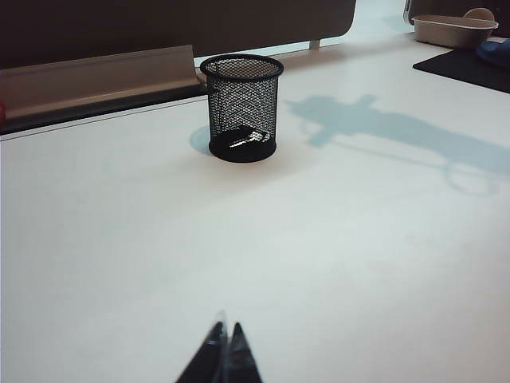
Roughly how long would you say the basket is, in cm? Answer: 12.5 centimeters.
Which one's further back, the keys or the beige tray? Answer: The beige tray.
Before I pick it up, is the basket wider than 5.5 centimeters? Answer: Yes.
